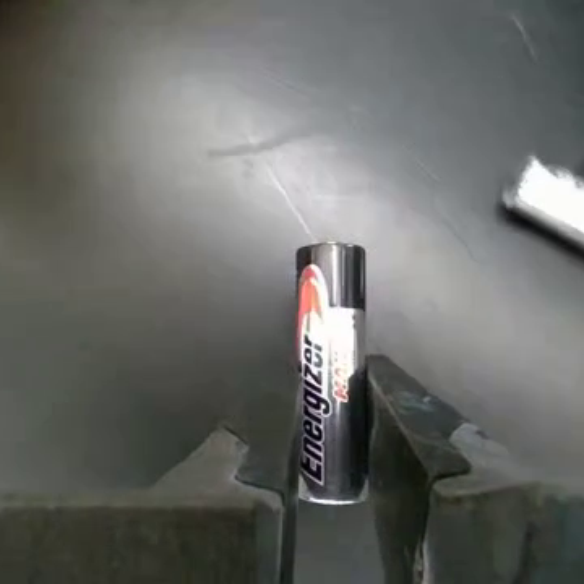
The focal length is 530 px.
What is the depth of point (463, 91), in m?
0.142
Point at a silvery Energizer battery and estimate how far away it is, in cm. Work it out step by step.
Pixel: (330, 261)
Opposite edges: (330, 243), (335, 503)
Size in the image = √((335 - 330)² + (503 - 243)²) = 260 px
Actual size ≈ 4.6 cm
Distance = focal length · actual size / size in the image = 530 · 4.6 / 260 = 9.4 cm
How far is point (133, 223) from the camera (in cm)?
14.2
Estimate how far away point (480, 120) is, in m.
0.141
